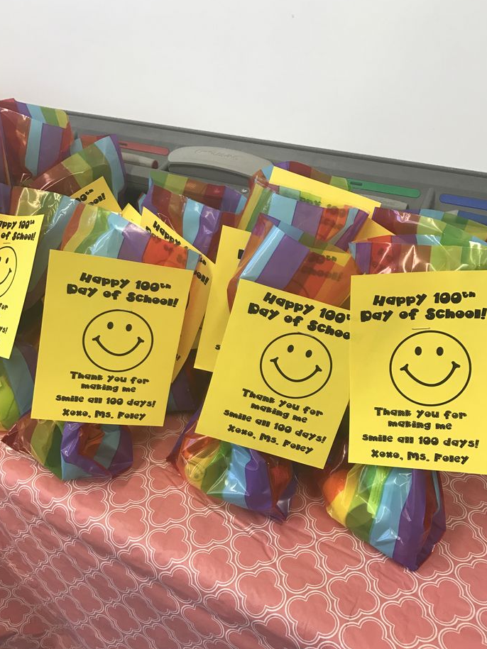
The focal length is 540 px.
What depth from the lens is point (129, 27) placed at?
1041mm

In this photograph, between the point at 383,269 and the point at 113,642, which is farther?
the point at 113,642

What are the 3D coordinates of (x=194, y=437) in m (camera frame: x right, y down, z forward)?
(-0.06, 0.13, 0.62)

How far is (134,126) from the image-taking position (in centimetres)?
111

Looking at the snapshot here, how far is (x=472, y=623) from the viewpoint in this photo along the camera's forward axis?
19.9 inches

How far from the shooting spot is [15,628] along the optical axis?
0.81 m

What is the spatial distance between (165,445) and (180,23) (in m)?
0.77

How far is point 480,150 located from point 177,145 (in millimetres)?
538

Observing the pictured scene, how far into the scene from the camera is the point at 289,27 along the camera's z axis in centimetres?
93

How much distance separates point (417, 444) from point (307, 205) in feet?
0.90

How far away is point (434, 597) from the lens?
1.72 ft

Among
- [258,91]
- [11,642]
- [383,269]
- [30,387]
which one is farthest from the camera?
[258,91]

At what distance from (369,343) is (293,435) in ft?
0.42

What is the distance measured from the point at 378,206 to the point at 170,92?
594 mm

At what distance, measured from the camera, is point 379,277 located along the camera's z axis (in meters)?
0.53

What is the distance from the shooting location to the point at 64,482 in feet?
2.08

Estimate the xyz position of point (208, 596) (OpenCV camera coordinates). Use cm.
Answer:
(-4, 27, 54)

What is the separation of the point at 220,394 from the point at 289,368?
0.08 meters

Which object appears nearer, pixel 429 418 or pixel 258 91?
pixel 429 418

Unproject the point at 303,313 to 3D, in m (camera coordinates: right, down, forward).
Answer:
(0.06, -0.01, 0.56)

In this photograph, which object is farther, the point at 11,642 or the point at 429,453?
the point at 11,642

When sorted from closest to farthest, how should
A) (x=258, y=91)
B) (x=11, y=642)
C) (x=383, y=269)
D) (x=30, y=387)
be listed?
(x=383, y=269)
(x=30, y=387)
(x=11, y=642)
(x=258, y=91)

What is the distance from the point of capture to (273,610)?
20.5 inches
